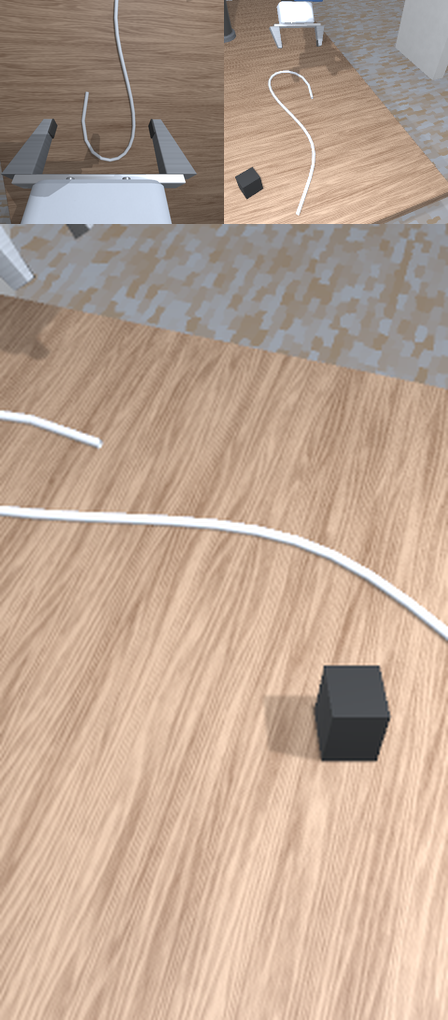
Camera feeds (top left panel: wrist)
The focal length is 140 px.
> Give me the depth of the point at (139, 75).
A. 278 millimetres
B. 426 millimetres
A
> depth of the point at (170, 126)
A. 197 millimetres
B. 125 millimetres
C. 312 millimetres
C
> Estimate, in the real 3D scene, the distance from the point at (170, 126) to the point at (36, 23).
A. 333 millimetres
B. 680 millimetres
A
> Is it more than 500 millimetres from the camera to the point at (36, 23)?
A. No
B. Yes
A
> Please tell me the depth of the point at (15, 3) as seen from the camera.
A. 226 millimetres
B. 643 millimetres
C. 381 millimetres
A
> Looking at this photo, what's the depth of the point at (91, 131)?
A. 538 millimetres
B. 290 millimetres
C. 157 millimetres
B
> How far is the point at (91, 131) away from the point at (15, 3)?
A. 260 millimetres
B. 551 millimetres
A
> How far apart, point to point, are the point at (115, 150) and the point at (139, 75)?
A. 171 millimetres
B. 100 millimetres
A
